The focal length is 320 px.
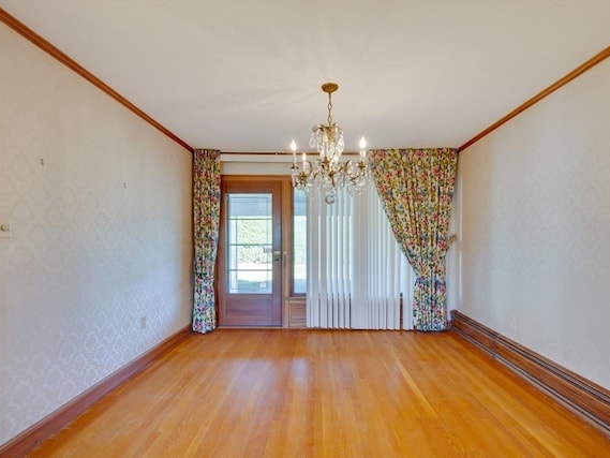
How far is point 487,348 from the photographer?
11.3ft

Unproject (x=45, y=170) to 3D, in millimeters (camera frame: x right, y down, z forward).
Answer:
(-1654, -376, 2130)

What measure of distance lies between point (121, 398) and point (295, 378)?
142 centimetres

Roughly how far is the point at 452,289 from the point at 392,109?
8.78ft

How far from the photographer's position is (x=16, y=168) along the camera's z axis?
194 centimetres

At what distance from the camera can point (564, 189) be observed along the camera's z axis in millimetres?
2405

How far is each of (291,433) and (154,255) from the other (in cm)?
231

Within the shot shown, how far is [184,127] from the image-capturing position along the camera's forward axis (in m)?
3.59

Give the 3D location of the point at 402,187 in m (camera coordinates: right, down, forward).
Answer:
(1.33, -0.56, 4.32)

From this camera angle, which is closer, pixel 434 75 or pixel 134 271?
pixel 434 75

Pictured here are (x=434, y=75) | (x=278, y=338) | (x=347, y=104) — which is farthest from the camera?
(x=278, y=338)

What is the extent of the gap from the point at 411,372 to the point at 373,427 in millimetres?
1010

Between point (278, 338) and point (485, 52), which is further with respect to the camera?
point (278, 338)

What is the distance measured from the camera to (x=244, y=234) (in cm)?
464

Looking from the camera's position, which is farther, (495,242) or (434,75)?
(495,242)

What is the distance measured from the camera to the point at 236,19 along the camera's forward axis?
5.98 feet

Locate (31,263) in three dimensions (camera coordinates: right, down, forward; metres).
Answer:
(-1.65, 0.21, 2.02)

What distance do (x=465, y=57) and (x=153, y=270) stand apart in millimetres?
3407

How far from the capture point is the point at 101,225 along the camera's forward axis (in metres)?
2.66

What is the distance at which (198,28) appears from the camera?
74.8 inches

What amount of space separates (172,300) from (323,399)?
225 cm

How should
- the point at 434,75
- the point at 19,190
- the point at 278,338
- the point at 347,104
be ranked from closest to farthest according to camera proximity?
the point at 19,190 < the point at 434,75 < the point at 347,104 < the point at 278,338

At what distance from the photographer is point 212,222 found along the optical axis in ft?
14.4
